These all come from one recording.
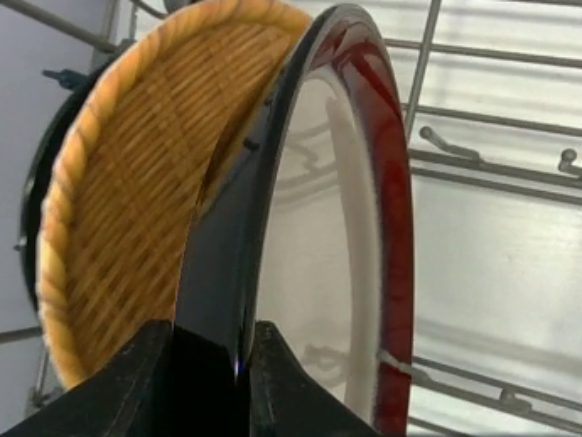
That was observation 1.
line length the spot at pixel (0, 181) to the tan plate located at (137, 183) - 18 centimeters
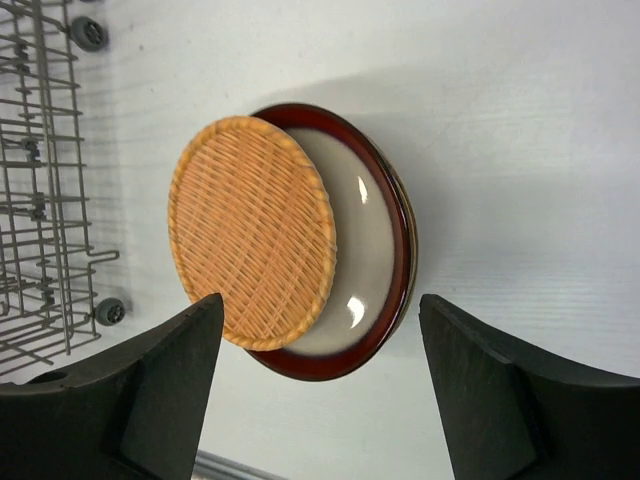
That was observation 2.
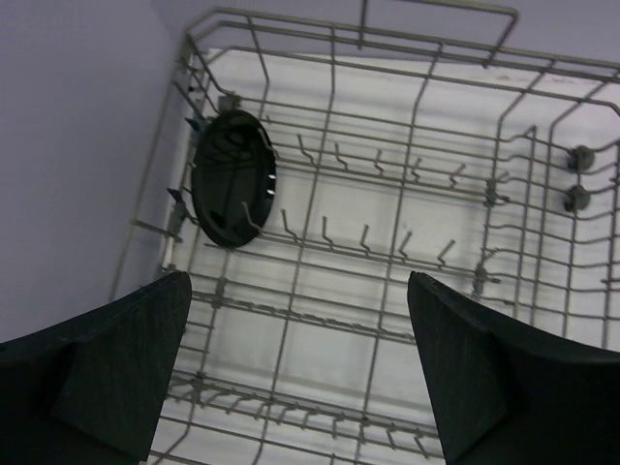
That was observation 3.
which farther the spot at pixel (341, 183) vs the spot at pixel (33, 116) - the spot at pixel (341, 183)
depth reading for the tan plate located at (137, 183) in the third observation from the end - 22 centimeters
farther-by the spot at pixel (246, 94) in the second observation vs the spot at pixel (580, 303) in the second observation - 10 centimeters
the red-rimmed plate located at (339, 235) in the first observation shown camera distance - 25 centimeters
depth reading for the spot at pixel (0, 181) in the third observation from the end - 35 centimeters
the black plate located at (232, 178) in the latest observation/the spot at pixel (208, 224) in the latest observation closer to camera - the spot at pixel (208, 224) in the latest observation
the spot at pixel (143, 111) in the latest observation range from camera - 44 centimeters
